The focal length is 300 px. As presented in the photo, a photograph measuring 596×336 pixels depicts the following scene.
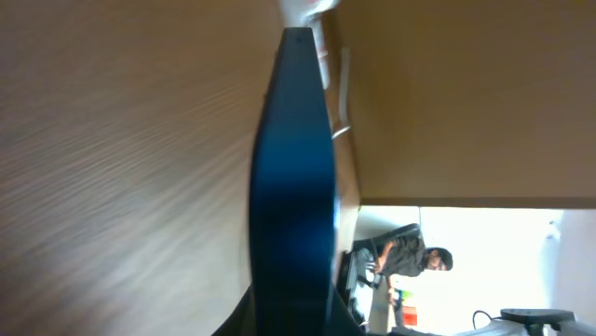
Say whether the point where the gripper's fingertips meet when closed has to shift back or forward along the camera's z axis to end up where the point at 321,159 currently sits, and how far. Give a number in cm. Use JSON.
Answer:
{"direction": "back", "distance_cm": 4.2}

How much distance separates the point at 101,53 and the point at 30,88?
0.125 ft

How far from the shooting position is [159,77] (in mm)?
175

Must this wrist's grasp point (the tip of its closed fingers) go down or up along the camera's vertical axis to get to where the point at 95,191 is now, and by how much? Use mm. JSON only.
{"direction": "up", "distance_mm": 23}

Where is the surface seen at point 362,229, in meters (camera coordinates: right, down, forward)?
(0.508, 0.481, 2.407)

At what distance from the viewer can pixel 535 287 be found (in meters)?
2.320

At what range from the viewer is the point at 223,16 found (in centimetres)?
24.5

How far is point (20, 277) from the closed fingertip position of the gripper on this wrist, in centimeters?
9.8

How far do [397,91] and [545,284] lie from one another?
2484 mm

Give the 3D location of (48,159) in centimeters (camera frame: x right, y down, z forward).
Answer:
(-9.7, -0.4, 11.6)

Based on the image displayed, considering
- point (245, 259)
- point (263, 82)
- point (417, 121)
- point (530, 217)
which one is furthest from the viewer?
point (530, 217)

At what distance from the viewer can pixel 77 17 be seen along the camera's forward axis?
13.2 centimetres

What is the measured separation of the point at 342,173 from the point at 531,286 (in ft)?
8.364

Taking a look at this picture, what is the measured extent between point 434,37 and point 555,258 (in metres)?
2.446

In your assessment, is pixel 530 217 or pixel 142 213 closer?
pixel 142 213

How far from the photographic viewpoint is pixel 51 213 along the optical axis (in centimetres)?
11.6

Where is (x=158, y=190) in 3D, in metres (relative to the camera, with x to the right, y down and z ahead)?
(-0.078, 0.012, 0.167)

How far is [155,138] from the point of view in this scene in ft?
0.551

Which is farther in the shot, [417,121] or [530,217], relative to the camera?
[530,217]

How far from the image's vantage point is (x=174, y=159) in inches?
7.12

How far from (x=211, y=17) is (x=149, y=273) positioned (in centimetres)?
18.5

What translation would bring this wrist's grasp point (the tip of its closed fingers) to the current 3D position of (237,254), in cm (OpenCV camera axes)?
(-4.7, 3.4, 14.3)

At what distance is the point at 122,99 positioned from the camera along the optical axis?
0.150 metres

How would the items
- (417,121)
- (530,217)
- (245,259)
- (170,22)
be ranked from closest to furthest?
(170,22)
(245,259)
(417,121)
(530,217)

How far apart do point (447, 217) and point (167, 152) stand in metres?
2.650

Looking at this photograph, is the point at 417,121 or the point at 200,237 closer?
the point at 200,237

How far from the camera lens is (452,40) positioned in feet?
2.276
